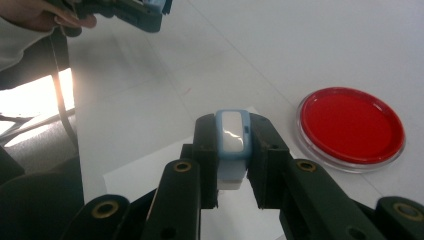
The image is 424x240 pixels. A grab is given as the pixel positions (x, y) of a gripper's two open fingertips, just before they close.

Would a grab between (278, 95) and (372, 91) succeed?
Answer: No

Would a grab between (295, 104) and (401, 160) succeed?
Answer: Yes

